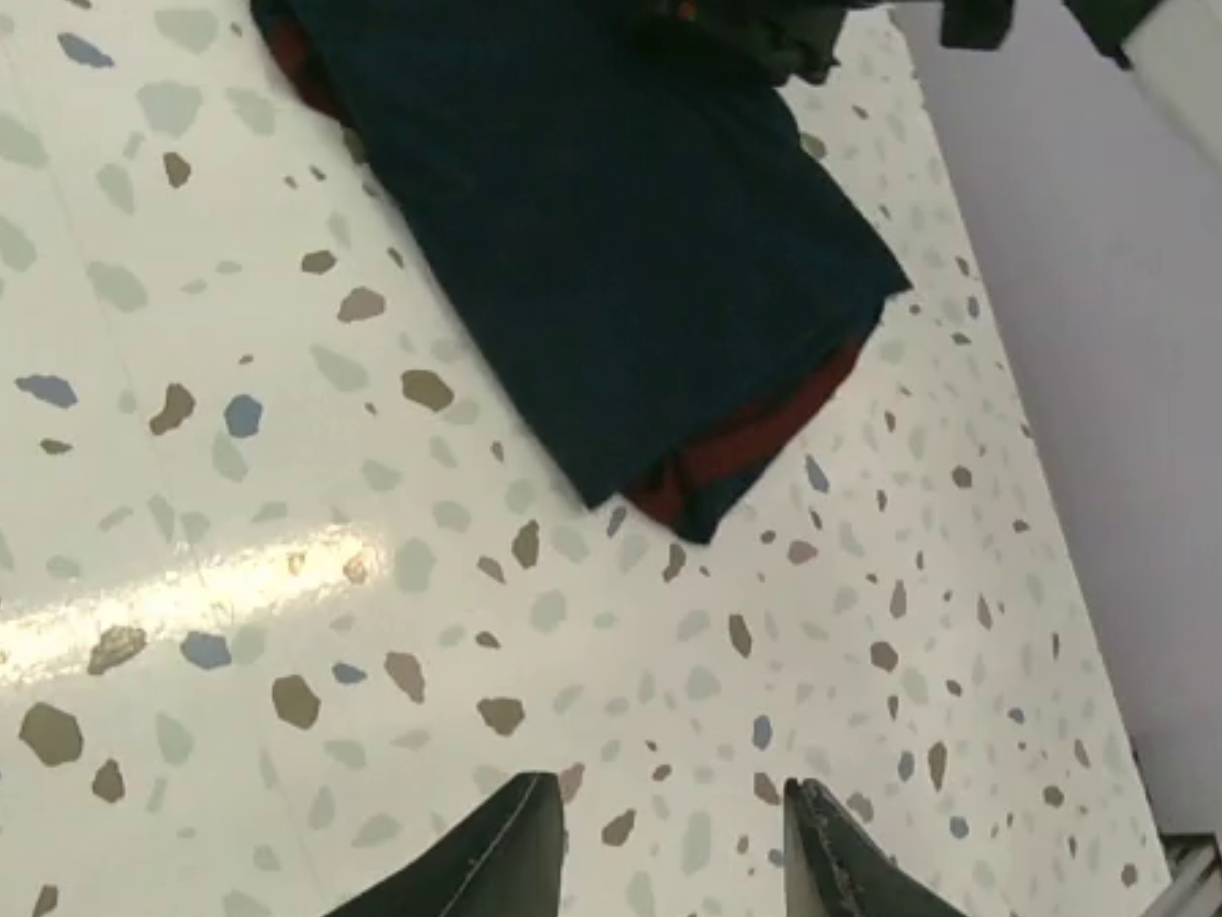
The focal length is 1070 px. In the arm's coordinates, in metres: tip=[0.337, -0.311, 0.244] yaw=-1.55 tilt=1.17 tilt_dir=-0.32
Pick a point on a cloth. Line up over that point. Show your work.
Cloth: pixel (659, 270)
Spot straight below the gripper: (212, 819)
Offset right in the picture ~ 0.164 m
Offset up in the picture ~ 0.247 m
Picture right, in the arm's axes = (cos(yaw), sin(yaw)) = (cos(-1.55), sin(-1.55)) = (0.021, -1.000)
Picture up, in the arm's axes = (-sin(yaw), cos(yaw)) = (1.000, 0.021)
Move = offset right * picture right + offset up * picture up = 0.164 * (0.021, -1.000) + 0.247 * (1.000, 0.021) = (0.250, -0.159) m
Goal = tip + move = (0.337, -0.311) + (0.250, -0.159) = (0.587, -0.470) m
Distance to move = sqrt(0.250**2 + (-0.159)**2) = 0.296 m
Lined up before moving (within 0.02 m)? 0.296 >= 0.02, so no
